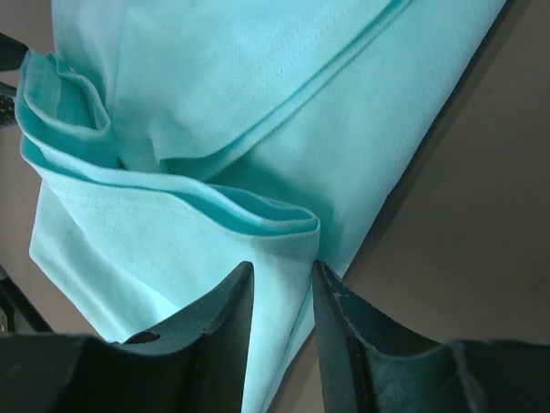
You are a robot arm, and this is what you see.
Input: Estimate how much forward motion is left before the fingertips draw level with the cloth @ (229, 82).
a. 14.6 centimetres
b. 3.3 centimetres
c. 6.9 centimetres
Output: c. 6.9 centimetres
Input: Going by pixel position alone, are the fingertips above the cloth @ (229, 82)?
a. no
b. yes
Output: a. no
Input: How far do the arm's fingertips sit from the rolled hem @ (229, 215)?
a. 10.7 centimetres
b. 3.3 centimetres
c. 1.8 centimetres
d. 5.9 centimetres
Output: b. 3.3 centimetres
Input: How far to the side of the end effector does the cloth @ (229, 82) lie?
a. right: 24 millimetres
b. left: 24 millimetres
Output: b. left: 24 millimetres
